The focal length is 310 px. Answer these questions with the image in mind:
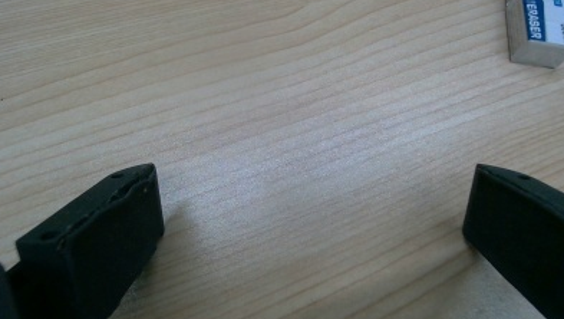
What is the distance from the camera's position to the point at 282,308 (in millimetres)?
89

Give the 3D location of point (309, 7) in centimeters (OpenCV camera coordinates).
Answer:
(1.2, -6.9, 14.1)

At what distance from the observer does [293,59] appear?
0.421ft

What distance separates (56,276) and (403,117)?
0.366 feet

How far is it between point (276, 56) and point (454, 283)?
0.337ft

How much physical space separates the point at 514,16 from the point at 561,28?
0.018 metres

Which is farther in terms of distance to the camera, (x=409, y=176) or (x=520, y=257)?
(x=409, y=176)

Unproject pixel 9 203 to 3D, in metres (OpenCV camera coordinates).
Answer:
(-0.090, 0.014, 0.102)

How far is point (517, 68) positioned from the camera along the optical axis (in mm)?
126

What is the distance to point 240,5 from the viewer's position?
14.3 cm

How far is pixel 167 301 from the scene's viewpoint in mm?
90

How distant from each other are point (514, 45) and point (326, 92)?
0.080 metres

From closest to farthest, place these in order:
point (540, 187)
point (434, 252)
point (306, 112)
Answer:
1. point (540, 187)
2. point (434, 252)
3. point (306, 112)

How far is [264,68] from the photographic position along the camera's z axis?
12.6 cm

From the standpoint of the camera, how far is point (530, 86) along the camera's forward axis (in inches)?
4.80

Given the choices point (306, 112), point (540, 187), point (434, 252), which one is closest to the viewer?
point (540, 187)

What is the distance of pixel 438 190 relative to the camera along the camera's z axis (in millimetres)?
105

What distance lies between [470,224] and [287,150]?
6.1cm

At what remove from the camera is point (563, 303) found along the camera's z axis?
62mm

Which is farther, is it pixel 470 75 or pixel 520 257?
pixel 470 75

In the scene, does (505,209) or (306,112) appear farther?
(306,112)

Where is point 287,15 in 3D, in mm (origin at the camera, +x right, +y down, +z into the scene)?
(3, -65, 140)

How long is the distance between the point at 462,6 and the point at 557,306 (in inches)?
5.14
